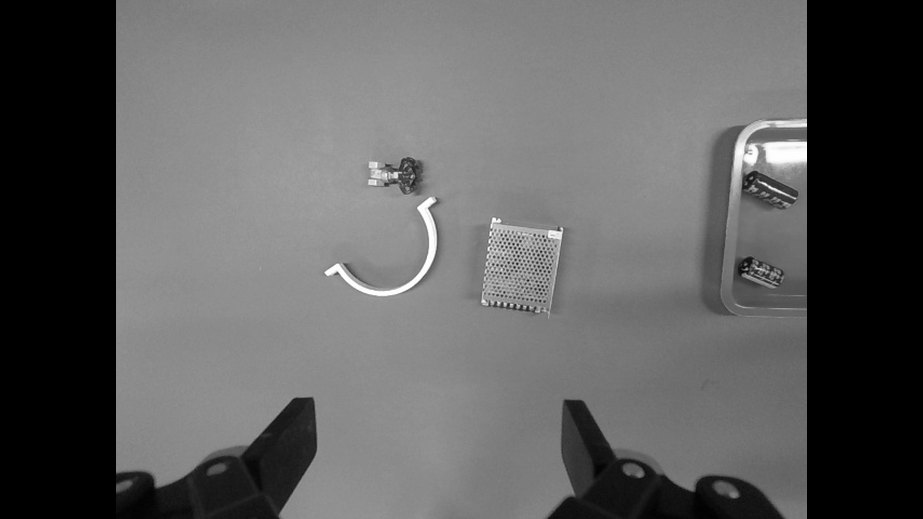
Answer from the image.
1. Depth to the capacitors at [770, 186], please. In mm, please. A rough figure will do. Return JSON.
{"value_mm": 552}
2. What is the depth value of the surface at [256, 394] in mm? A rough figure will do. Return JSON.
{"value_mm": 689}
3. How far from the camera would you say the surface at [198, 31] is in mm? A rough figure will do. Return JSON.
{"value_mm": 611}
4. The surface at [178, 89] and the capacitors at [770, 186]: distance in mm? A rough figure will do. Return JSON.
{"value_mm": 858}
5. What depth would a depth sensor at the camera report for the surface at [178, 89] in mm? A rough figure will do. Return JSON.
{"value_mm": 625}
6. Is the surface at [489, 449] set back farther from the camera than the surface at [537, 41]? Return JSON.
{"value": true}
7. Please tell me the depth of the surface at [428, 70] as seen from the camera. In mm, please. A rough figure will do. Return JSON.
{"value_mm": 592}
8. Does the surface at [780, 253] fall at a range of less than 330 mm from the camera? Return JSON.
{"value": false}
